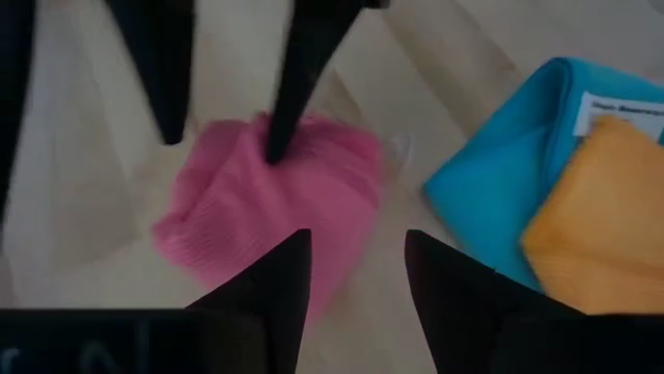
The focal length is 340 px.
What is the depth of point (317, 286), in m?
0.14
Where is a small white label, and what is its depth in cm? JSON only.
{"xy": [641, 112], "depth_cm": 14.9}
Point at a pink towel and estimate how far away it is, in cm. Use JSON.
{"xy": [245, 201], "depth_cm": 13.0}
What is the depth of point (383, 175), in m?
0.18
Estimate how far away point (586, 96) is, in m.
0.16
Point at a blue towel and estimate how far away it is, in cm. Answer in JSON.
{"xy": [488, 190], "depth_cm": 15.5}
